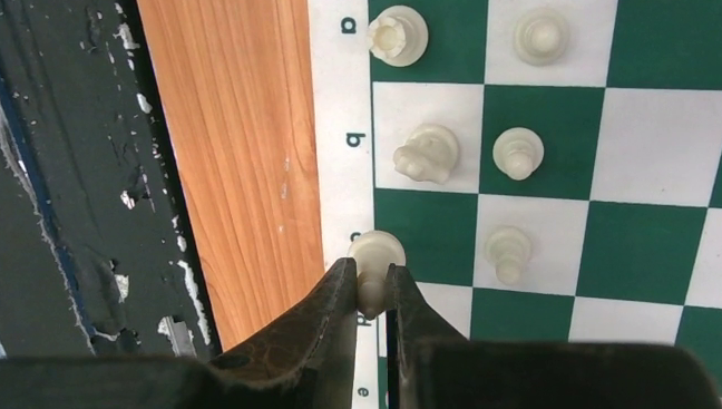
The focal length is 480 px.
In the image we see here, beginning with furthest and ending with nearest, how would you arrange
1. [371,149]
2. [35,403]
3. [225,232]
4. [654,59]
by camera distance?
1. [225,232]
2. [371,149]
3. [654,59]
4. [35,403]

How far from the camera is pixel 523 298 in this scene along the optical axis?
0.17 metres

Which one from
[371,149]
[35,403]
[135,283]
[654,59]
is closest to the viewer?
[35,403]

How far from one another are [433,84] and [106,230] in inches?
6.07

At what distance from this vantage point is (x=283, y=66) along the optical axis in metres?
0.17

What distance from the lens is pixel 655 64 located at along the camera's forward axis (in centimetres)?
13.7

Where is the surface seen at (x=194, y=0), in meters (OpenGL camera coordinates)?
(-0.056, 0.070, -0.168)

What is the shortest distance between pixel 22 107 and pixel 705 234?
26.0 centimetres

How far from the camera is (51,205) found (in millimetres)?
214

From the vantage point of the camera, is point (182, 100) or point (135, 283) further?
point (135, 283)

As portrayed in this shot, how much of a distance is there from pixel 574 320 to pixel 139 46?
19.0 centimetres

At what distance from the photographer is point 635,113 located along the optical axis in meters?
0.14

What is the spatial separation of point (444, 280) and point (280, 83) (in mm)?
93

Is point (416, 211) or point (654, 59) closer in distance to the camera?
point (654, 59)

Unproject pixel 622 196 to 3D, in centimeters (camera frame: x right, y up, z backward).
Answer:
(8.7, 0.3, -15.2)

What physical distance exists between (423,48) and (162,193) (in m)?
0.12

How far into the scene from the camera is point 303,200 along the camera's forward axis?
18.4cm

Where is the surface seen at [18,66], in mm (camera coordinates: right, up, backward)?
(-133, 54, -195)

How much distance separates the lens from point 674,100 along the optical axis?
5.48 inches

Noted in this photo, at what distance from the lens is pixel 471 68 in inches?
5.95

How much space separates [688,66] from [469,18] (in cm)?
6.6

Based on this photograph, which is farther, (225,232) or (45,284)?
(45,284)

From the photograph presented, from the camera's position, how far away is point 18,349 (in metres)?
0.25
